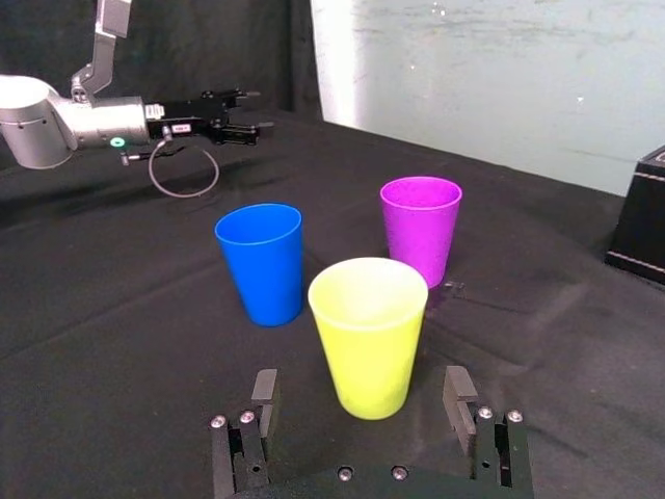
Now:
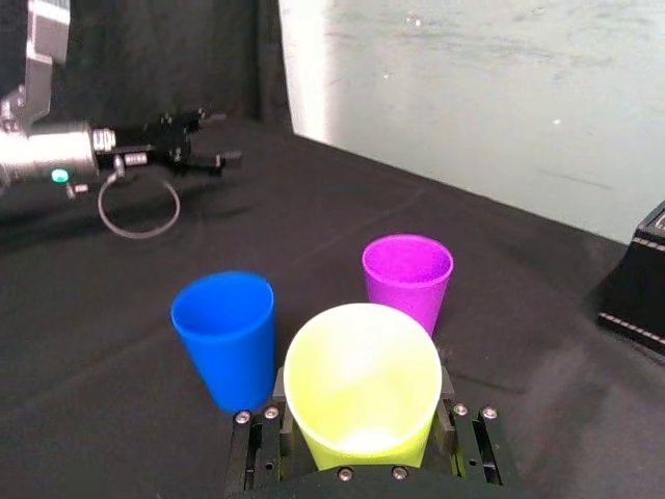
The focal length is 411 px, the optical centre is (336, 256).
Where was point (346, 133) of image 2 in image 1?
[375, 122]
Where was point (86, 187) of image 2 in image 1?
[138, 156]
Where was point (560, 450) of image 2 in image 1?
[560, 355]
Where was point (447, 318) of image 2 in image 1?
[461, 258]
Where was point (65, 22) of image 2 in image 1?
[128, 2]
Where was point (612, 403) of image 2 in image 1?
[613, 321]
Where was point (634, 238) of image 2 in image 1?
[636, 172]
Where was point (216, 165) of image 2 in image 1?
[251, 132]
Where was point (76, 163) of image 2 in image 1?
[131, 131]
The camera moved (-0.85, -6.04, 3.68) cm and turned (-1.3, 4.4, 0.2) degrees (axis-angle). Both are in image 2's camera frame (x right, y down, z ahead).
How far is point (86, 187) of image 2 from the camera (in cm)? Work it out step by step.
In image 1: (138, 156)
Lens distortion: small
Without the rotation = (138, 156) rotated by (1.3, -4.4, -0.2) degrees = (96, 142)
Shift in y = 142 − 187 = -45 px
Pixels from centre = 142 − 256 = -114 px
Depth = (focal length × move down − pixels from centre × move ahead) ÷ shift = (411 × (-6.04) − (-114) × 3.68) ÷ (-45) = (-2482.44 − (-419.52)) ÷ (-45) = -2062.92 ÷ (-45) = 45.8 cm
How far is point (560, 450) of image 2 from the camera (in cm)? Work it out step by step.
In image 1: (560, 355)
Lens distortion: small
Without the rotation = (560, 355) rotated by (1.3, -4.4, -0.2) degrees = (520, 341)
Shift in y = 341 − 450 = -109 px
Pixels from centre = 341 − 256 = 85 px
Depth = (focal length × move down − pixels from centre × move ahead) ÷ shift = (411 × (-6.04) − 85 × 3.68) ÷ (-109) = (-2482.44 − 312.8) ÷ (-109) = -2795.24 ÷ (-109) = 25.6 cm
